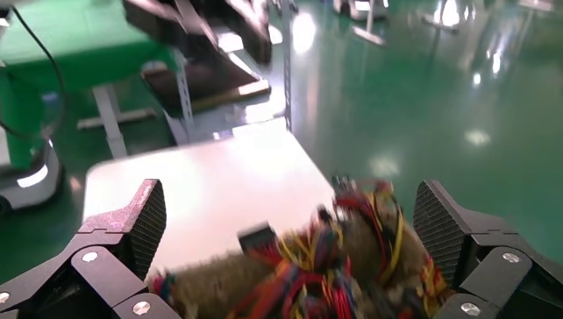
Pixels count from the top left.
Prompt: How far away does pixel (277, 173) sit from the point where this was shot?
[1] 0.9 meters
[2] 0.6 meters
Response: [1]

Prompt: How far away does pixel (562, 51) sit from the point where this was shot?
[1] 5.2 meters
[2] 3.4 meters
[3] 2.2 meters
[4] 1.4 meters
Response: [2]

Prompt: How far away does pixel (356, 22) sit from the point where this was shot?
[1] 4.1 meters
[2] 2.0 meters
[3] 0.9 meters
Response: [1]

